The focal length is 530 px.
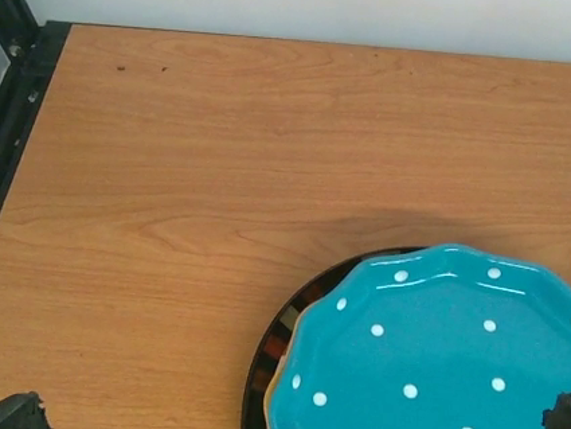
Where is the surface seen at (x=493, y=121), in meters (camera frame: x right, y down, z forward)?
(0.172, -0.076, 0.435)

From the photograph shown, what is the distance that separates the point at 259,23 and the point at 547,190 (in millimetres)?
285

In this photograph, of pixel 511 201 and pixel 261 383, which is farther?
pixel 511 201

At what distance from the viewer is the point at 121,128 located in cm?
42.4

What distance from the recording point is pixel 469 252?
303 mm

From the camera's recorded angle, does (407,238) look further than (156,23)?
No

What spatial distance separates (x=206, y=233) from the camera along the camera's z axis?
37.9 cm

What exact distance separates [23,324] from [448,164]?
32.8 cm

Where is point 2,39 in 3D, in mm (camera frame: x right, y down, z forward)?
(-264, -162, 492)

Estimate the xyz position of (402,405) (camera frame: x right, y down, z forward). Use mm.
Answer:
(62, 101, 273)

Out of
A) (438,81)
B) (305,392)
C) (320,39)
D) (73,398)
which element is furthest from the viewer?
(320,39)

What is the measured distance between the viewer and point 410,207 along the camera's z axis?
39.3 centimetres

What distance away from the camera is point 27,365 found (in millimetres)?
330

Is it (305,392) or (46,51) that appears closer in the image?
(305,392)

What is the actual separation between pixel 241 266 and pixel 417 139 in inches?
6.99

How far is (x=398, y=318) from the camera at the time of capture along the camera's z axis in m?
0.30

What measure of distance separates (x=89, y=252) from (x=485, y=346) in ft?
0.87

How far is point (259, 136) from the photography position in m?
0.42

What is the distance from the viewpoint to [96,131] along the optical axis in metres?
0.42

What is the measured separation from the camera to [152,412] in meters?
0.32

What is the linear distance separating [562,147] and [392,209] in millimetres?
156

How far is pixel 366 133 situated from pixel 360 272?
0.16 m

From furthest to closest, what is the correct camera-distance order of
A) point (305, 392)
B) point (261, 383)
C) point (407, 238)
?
point (407, 238) → point (261, 383) → point (305, 392)
